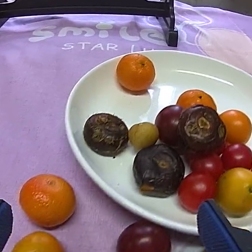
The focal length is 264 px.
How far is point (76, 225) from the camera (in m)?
0.199
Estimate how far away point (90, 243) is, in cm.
18.9
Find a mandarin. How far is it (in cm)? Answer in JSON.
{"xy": [47, 200], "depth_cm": 18.3}
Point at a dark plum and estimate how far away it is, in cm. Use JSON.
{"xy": [143, 247], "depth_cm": 15.6}
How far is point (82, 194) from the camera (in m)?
0.220
